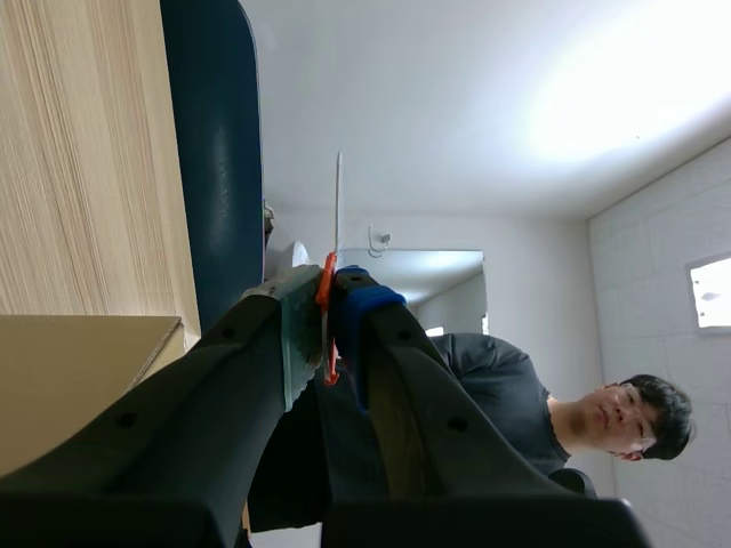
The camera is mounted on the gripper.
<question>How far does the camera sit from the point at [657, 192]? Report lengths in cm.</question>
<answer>222.8 centimeters</answer>
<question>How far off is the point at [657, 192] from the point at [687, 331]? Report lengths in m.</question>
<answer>0.703 meters</answer>
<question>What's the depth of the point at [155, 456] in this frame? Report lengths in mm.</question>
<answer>60 millimeters</answer>
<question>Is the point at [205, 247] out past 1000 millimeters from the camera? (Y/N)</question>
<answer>N</answer>
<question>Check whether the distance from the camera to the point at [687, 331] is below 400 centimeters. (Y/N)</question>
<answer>Y</answer>
